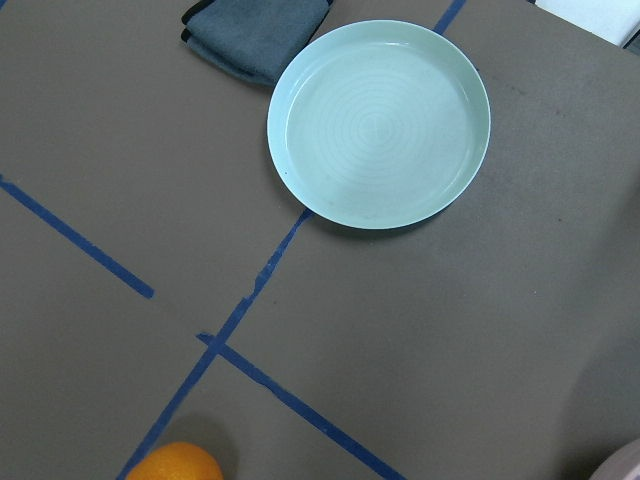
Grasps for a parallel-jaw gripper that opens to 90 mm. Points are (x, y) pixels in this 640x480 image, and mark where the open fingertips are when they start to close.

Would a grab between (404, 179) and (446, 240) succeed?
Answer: Yes

